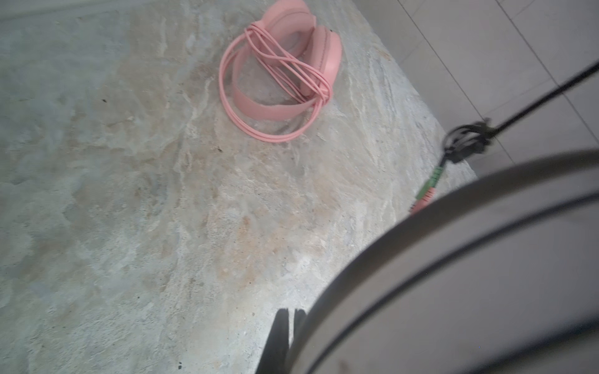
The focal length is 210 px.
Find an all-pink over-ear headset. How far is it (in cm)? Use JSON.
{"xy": [288, 18], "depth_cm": 33.0}
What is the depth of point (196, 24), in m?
0.380
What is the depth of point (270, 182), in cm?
35.2
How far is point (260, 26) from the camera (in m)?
0.335
